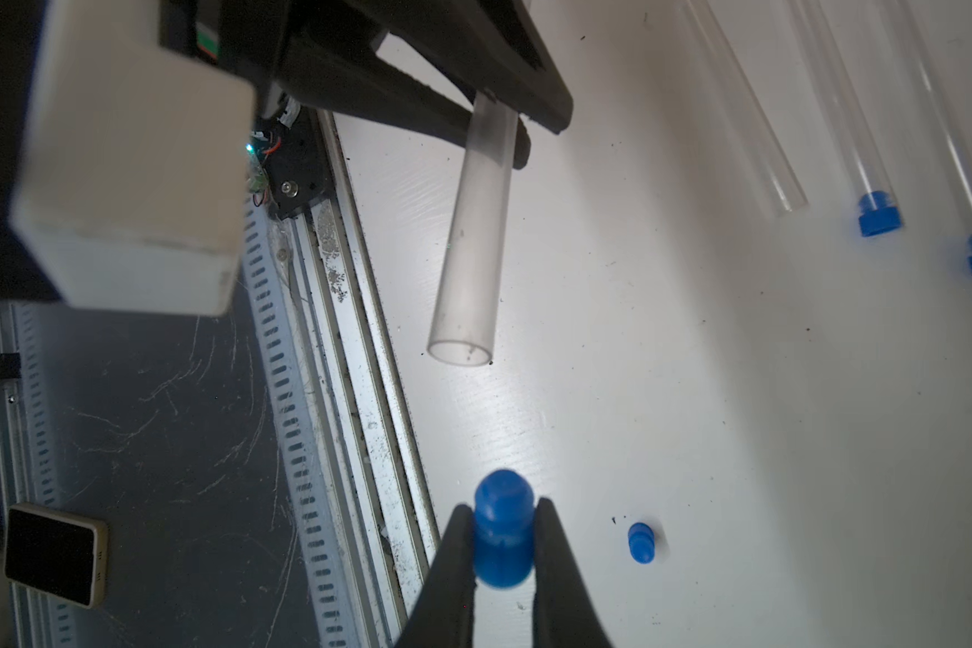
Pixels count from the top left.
1. If a flash went off at the camera, which object would its light reach last, the blue stopper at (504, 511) or the tube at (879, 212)?
The tube
2. Would denying that the tube is to the left of the blue stopper be a mistake?
No
3. Moving at the same steady speed straight from the camera, which could the gripper reach last, the tube or the blue stopper?
The tube
4. If a level laser beam moves downward across the image from its top, which of the blue stopper or the tube does it cross first?
The tube
5. If a tape measure were stretched from the blue stopper to the tube, which way would it unroll in the image, right or left?
Right
